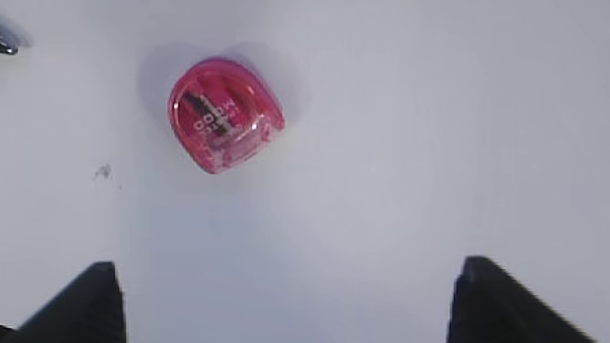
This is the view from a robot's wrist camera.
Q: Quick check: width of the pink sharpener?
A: Approx. 1.5 in.
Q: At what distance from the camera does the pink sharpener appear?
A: Approx. 9.8 in.
